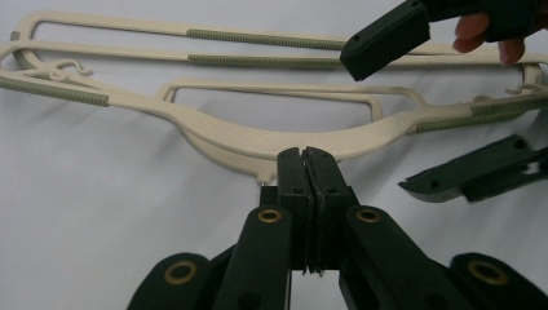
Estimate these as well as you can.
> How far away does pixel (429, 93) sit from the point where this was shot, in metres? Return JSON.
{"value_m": 0.210}
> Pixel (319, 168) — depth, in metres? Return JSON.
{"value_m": 0.090}
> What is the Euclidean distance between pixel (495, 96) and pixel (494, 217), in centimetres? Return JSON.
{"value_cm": 9.9}
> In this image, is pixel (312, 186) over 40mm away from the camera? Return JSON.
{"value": true}
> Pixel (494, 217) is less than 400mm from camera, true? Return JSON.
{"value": true}
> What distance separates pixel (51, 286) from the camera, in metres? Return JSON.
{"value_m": 0.146}
